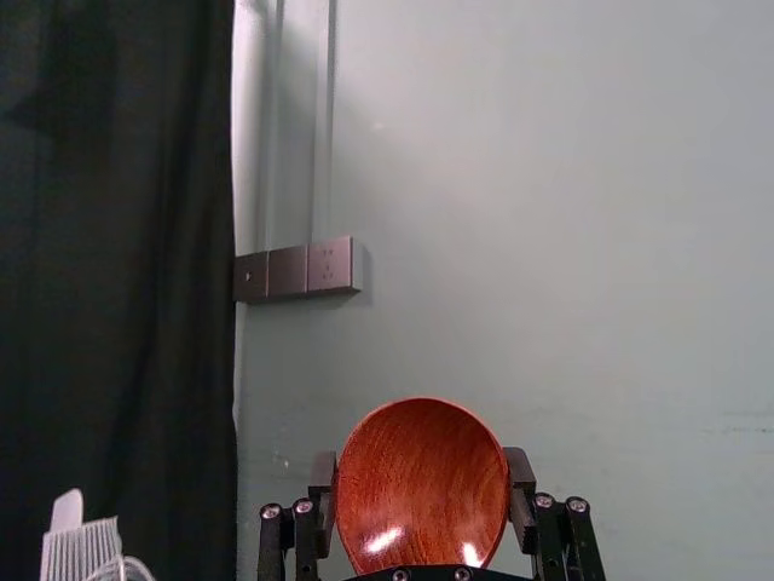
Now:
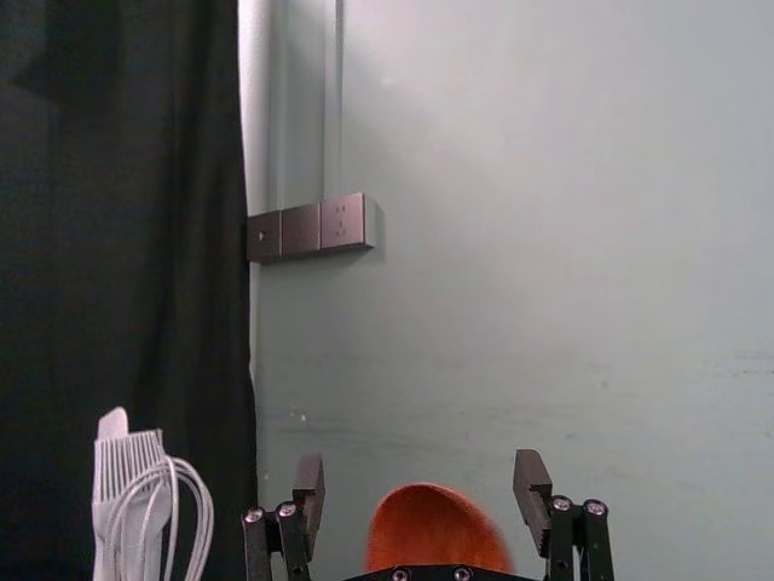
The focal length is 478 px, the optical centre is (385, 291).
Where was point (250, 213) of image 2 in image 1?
[238, 253]
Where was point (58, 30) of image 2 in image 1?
[51, 73]
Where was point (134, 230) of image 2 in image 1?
[119, 270]
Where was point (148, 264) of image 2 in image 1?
[131, 305]
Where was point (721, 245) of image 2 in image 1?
[706, 300]
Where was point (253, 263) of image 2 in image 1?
[239, 303]
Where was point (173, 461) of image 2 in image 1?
[124, 560]
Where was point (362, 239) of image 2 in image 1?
[349, 282]
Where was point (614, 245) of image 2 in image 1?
[601, 296]
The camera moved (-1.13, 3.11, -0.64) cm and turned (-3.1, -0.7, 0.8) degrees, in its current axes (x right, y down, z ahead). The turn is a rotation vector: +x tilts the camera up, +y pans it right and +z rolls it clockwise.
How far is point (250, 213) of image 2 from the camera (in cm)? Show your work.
Match in image 1: (238, 253)
Lens distortion: small
With the camera's turn undone = (238, 253) rotated by (3.1, 0.7, -0.8) degrees = (243, 229)
Parallax in y = 229 - 213 = 16 px
Pixels from centre = 229 - 291 = -62 px
Depth = (focal length * move down - pixels from centre * move ahead) / parallax = (478 * 3.11 - (-62) * (-0.64)) / 16 = (1486.58 - 39.68) / 16 = 1446.9 / 16 = 90.4 cm
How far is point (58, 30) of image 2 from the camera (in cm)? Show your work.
Match in image 1: (51, 73)
Lens distortion: small
With the camera's turn undone = (51, 73) rotated by (3.1, 0.7, -0.8) degrees = (48, 48)
Parallax in y = 48 - 30 = 18 px
Pixels from centre = 48 - 291 = -243 px
Depth = (focal length * move down - pixels from centre * move ahead) / parallax = (478 * 3.11 - (-243) * (-0.64)) / 18 = (1486.58 - 155.52) / 18 = 1331.06 / 18 = 73.9 cm
